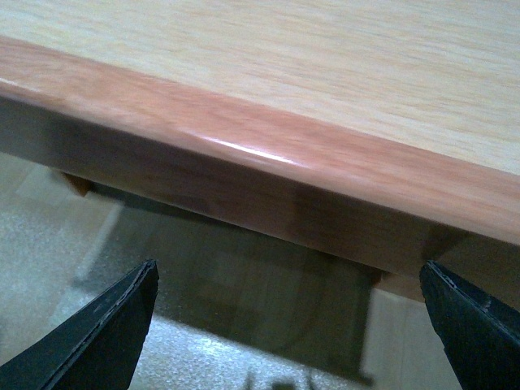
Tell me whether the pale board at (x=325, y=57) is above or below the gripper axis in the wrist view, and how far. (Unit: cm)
up by 5.4
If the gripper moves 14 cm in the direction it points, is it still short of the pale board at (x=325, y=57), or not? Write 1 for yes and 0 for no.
0
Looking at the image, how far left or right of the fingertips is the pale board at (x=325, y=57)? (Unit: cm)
right by 1.8
